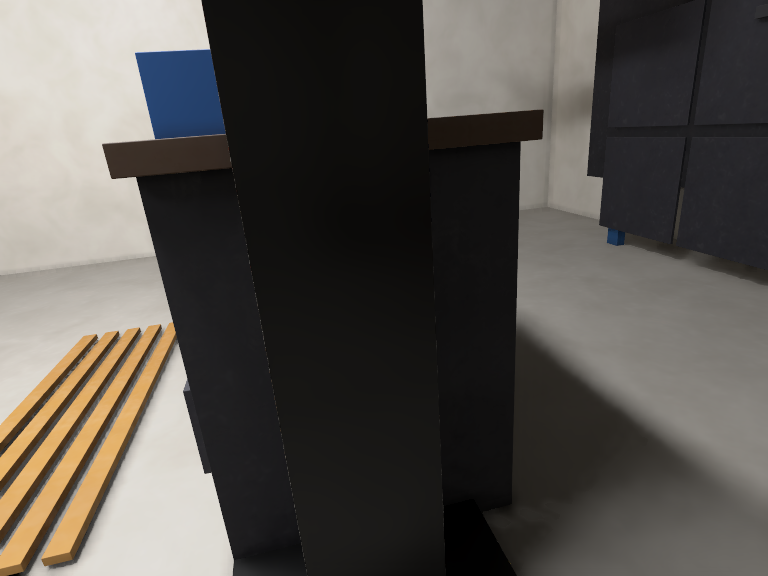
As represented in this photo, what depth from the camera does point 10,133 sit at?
3370mm

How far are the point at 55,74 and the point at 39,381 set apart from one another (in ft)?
8.660

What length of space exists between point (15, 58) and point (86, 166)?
82.3 centimetres

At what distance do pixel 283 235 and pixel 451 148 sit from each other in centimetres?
40.8

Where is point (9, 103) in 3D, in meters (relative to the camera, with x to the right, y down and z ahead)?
(-2.770, -1.365, 3.313)

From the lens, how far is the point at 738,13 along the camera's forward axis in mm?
2074

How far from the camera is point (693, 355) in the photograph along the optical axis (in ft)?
5.520

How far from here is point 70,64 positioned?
3.326m

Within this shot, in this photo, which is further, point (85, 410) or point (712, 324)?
point (712, 324)

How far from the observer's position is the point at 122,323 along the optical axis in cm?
243.6

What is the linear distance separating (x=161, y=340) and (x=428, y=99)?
10.093 feet

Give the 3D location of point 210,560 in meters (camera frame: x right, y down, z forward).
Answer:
(-0.393, 0.617, 1.015)

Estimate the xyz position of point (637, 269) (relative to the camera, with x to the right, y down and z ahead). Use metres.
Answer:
(1.485, -0.108, 2.624)

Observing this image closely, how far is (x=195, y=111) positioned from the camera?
2.941 ft

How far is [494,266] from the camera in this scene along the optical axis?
881 mm

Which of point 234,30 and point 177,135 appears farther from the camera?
point 177,135

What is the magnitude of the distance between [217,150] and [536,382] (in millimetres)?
1329

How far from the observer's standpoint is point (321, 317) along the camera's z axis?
0.550 metres

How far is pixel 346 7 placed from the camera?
17.82 inches

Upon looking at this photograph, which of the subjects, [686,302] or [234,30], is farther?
[686,302]

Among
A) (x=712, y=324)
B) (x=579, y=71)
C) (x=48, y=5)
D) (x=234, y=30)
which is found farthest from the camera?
(x=579, y=71)

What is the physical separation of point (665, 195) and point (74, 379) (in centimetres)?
313.6

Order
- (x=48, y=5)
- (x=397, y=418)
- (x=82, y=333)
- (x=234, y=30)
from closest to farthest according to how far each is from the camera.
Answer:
1. (x=234, y=30)
2. (x=397, y=418)
3. (x=82, y=333)
4. (x=48, y=5)
